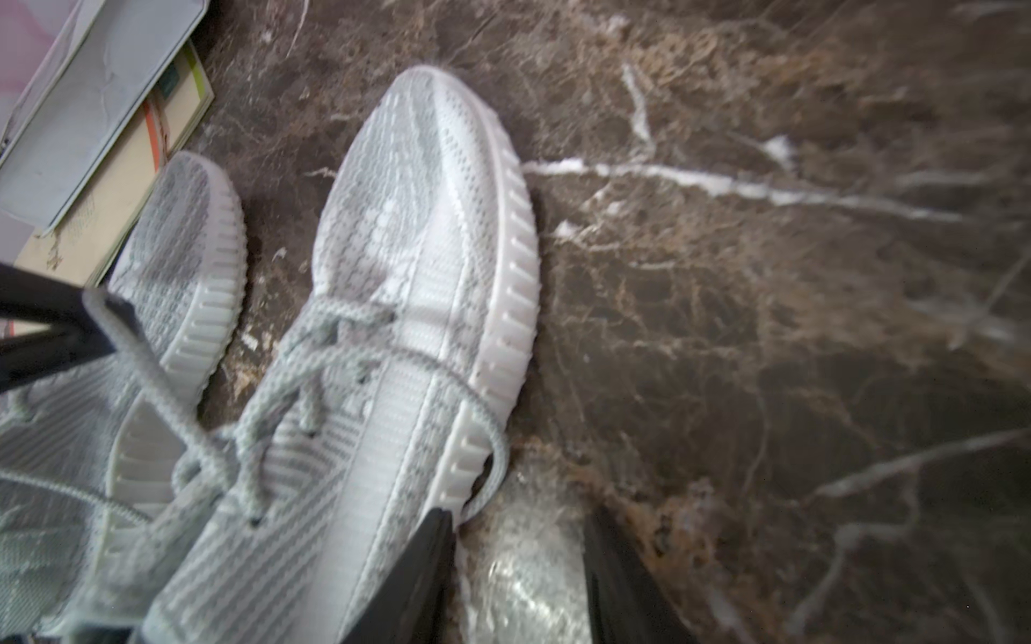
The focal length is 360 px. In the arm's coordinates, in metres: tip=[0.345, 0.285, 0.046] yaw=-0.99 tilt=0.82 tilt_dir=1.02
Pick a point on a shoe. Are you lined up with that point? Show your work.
Shoe: pixel (91, 452)
Spot straight below the gripper: (554, 504)
Gap right in the image ~ -0.223 m
Gap up in the image ~ 0.010 m
Image right, in the arm's axes = (cos(yaw), sin(yaw)) = (cos(-0.99), sin(-0.99)) = (0.549, -0.836)
Image up, in the arm's axes = (-sin(yaw), cos(yaw)) = (0.836, 0.549)
Move = gap right * image right + gap up * image up = -0.223 * (0.549, -0.836) + 0.010 * (0.836, 0.549) = (-0.114, 0.192) m
Target = tip + move = (0.345, 0.285) + (-0.114, 0.192) = (0.231, 0.477) m
Length of the move = sqrt((-0.114)**2 + 0.192**2) = 0.223 m
Lined up (within 0.02 m)? 0.223 >= 0.02, so no
